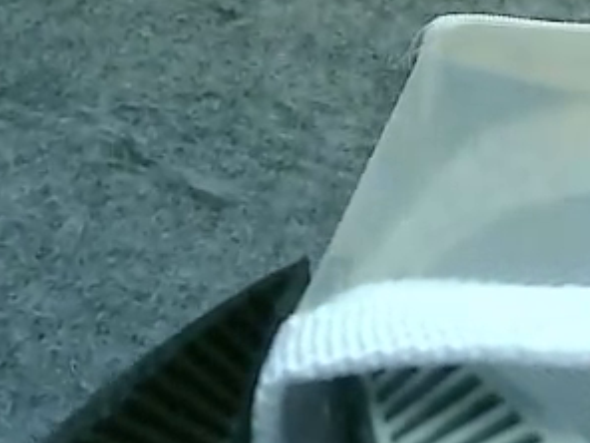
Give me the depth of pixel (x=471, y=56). 11.0 in.
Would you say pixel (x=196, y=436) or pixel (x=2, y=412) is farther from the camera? Pixel (x=2, y=412).
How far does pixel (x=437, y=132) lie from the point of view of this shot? 10.7 in.
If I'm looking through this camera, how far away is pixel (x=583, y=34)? 11.0 in.
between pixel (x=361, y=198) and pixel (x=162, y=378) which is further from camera Pixel (x=361, y=198).
